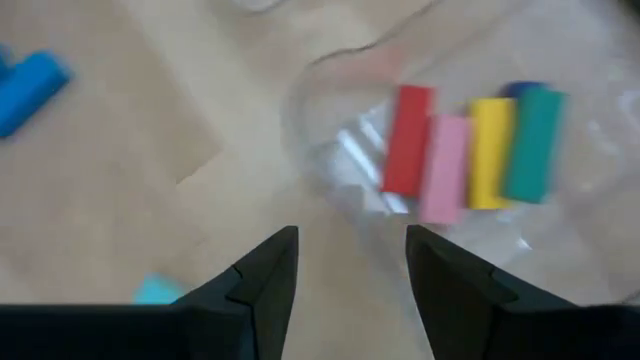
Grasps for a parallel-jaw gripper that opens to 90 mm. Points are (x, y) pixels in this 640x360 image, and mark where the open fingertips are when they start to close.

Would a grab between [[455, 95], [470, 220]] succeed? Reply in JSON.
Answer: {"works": true}

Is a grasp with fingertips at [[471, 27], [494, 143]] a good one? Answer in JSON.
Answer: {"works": false, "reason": "finger_hits_object"}

